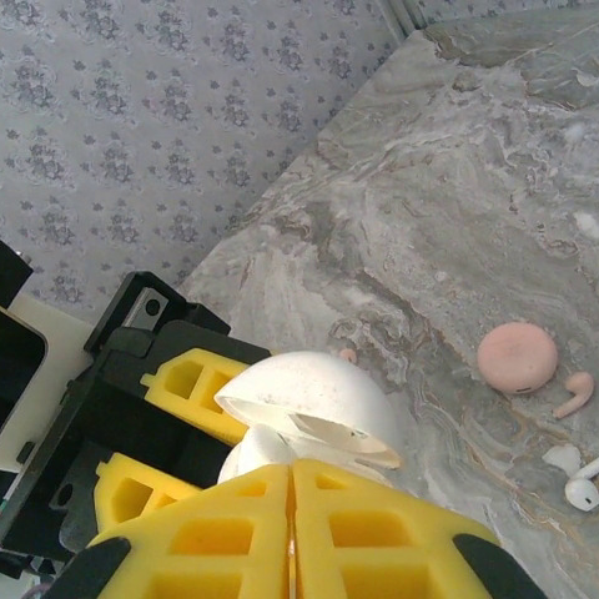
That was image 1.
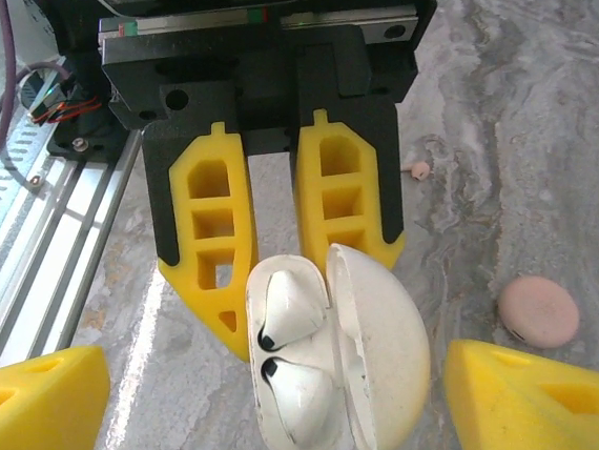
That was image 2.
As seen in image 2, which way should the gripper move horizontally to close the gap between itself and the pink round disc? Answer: Right
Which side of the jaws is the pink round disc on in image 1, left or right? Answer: Right
